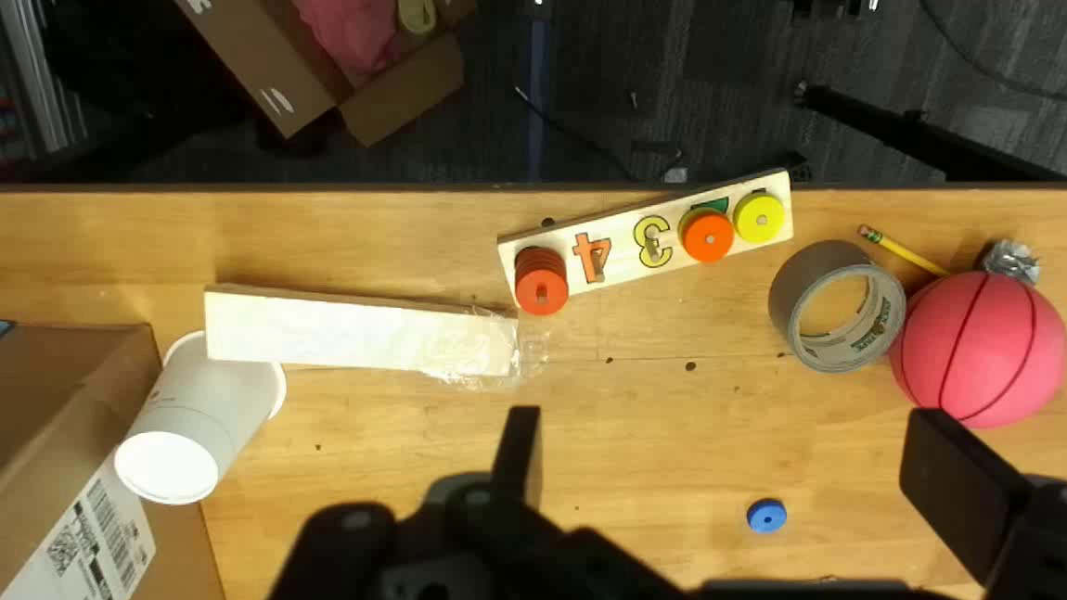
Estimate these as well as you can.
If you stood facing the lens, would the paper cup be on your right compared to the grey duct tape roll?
yes

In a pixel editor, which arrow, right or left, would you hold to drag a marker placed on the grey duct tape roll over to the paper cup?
left

